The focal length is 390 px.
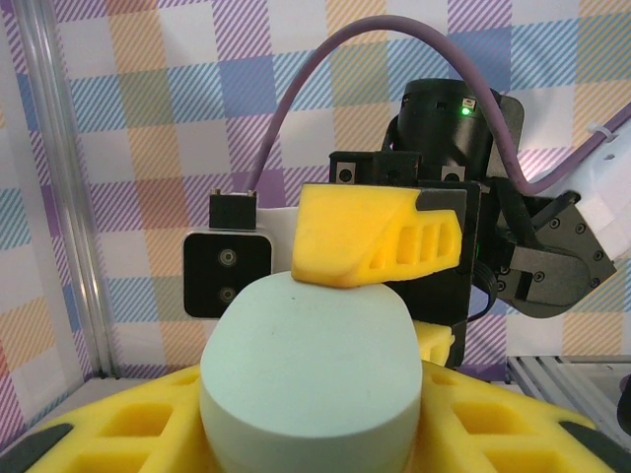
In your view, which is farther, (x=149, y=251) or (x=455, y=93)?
(x=149, y=251)

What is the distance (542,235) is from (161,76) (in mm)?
615

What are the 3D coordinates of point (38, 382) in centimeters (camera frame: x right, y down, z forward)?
(-43.4, 23.3, 61.4)

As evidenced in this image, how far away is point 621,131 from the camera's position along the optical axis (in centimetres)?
24.7

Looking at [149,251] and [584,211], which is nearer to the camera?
[584,211]

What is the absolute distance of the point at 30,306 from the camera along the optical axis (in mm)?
606

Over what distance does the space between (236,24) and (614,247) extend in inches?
22.97

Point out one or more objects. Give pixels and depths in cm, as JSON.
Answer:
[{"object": "case", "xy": [311, 365], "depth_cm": 6.5}]

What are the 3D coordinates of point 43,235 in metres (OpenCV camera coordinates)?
(-0.445, -0.005, 0.642)

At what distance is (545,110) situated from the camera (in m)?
0.569

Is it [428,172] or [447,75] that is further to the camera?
[447,75]

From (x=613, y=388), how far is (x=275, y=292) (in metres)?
0.666

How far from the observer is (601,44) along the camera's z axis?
1.778 ft

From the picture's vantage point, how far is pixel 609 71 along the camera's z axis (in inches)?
21.55

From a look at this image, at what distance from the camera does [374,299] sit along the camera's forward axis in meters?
0.087

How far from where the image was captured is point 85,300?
0.702 m

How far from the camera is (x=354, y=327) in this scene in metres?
0.075

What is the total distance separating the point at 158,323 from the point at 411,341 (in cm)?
73.6
